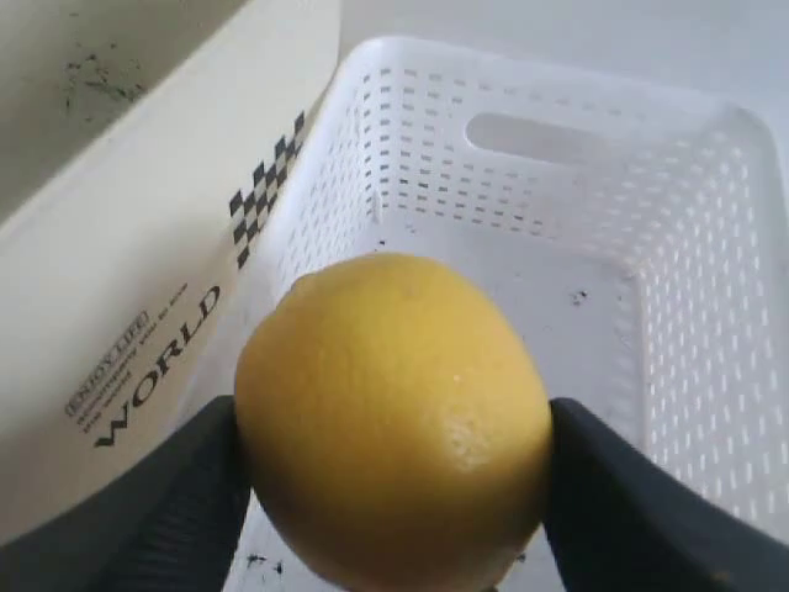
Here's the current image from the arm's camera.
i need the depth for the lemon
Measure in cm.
The lemon has a depth from the camera of 9.0 cm.
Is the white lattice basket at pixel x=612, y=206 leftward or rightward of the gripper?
In the photo, the white lattice basket is found to the right of the gripper.
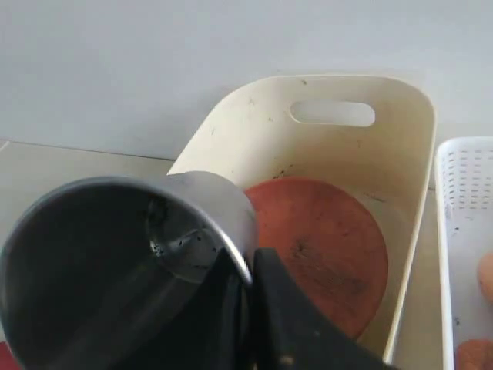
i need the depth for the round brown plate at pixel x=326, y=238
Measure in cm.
The round brown plate at pixel x=326, y=238 has a depth from the camera of 29.3 cm.
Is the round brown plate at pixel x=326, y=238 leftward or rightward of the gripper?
In the photo, the round brown plate at pixel x=326, y=238 is found to the right of the gripper.
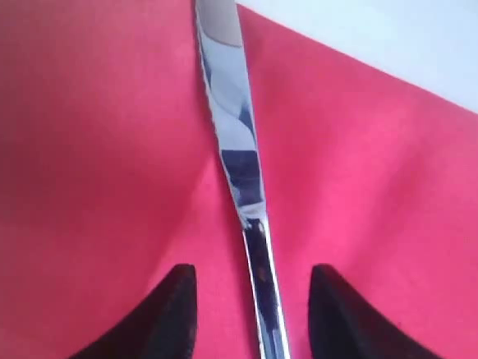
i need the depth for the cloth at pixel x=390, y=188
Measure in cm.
The cloth has a depth from the camera of 15.2 cm.
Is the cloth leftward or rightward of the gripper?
In the photo, the cloth is found to the right of the gripper.
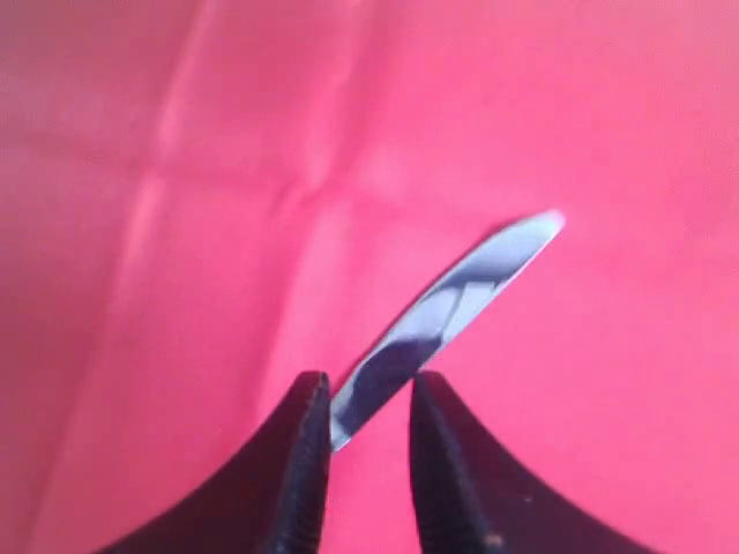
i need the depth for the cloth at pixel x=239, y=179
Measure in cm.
The cloth has a depth from the camera of 19.2 cm.
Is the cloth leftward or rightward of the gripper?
In the photo, the cloth is found to the left of the gripper.
